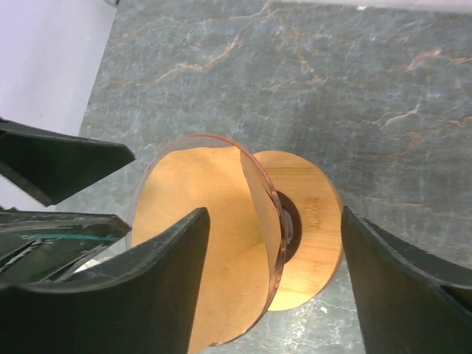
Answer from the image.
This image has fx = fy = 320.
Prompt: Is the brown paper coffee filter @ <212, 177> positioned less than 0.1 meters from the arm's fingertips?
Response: yep

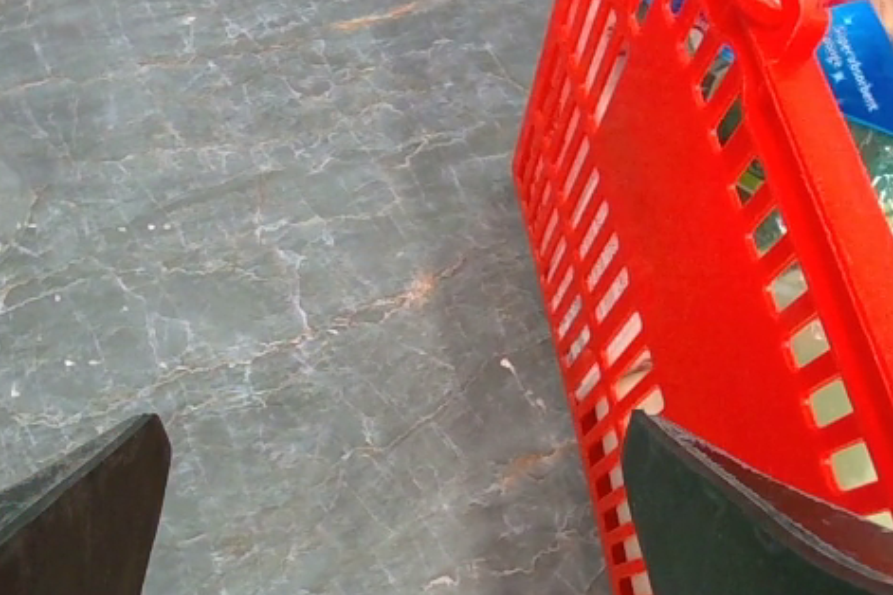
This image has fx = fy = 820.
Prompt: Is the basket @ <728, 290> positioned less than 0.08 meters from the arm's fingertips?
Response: nope

